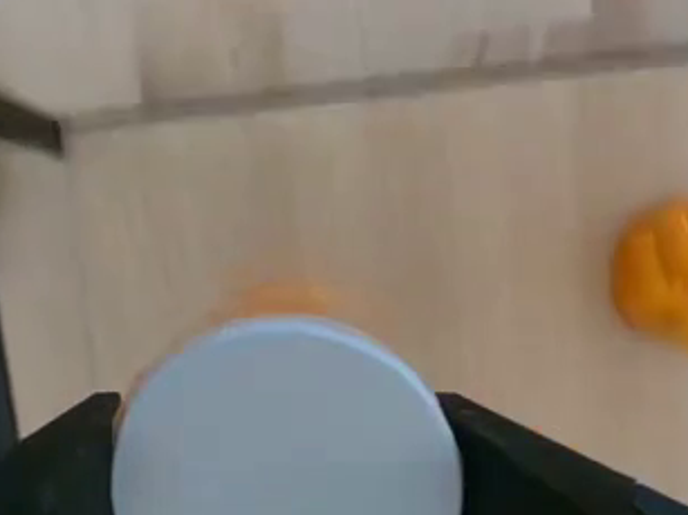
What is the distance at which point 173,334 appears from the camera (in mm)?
184

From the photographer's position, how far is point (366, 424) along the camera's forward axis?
9.1 cm

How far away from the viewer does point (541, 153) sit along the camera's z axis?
0.189 metres

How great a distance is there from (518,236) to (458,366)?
0.117 feet

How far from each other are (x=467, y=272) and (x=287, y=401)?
10.8 centimetres

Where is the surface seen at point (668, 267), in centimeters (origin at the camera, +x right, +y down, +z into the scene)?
(7.3, 0.3, 18.2)

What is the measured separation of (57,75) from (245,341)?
15.9 centimetres

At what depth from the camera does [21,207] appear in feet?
0.701

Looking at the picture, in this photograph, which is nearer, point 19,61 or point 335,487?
point 335,487

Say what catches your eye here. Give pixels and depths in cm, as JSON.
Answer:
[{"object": "round white cap", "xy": [135, 491], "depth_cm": 8.7}]

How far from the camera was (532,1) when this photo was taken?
0.228 metres

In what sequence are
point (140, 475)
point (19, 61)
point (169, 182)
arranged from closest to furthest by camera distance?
point (140, 475) → point (169, 182) → point (19, 61)

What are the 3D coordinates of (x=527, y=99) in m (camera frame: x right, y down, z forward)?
(0.043, -0.038, 0.187)

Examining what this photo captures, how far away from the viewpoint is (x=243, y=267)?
184 mm

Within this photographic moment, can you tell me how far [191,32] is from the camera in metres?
0.216

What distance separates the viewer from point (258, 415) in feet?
0.291

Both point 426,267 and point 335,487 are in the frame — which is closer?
point 335,487
